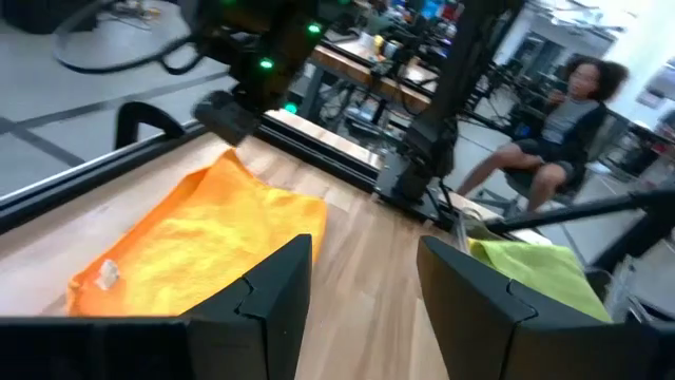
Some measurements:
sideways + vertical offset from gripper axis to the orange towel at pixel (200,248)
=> The alignment correction needed for the orange towel at pixel (200,248) in the gripper frame is 6.6 in left and 5.3 in down.
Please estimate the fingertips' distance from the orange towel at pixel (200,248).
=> The gap between the jaw tips and the orange towel is about 12.6 in.
